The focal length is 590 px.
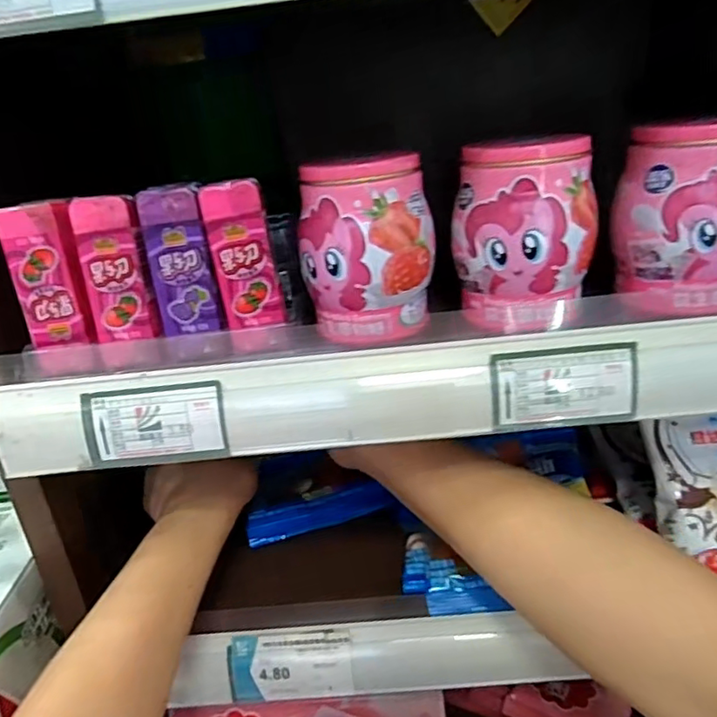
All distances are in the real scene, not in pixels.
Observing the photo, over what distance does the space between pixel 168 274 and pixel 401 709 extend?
347mm

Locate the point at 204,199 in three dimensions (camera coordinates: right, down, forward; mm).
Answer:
(-66, -68, 254)

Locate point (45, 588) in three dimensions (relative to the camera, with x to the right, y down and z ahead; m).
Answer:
(-0.181, 0.133, 0.329)

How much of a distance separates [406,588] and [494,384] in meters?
0.157

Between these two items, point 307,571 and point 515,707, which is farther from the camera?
point 515,707

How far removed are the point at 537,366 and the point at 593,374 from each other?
0.025 metres

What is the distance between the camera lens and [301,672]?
0.336m

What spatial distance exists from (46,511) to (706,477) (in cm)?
37.8

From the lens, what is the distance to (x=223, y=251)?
261 millimetres

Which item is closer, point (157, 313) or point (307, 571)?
point (157, 313)

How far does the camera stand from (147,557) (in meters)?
0.298

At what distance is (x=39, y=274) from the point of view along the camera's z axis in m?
0.261

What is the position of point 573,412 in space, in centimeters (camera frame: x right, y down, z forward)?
(9.6, 2.5, 26.9)

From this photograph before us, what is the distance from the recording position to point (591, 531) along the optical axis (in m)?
0.262

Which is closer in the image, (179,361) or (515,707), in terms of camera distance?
(179,361)

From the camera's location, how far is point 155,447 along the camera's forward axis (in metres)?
0.267

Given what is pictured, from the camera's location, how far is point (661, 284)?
10.96 inches

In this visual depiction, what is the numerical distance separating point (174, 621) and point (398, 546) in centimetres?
16.4

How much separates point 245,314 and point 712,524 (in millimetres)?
293

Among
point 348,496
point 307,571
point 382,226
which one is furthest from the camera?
point 348,496

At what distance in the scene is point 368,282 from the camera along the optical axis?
0.262m

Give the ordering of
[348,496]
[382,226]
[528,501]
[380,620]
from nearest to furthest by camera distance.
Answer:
[382,226] < [528,501] < [380,620] < [348,496]

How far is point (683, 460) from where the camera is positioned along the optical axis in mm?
362
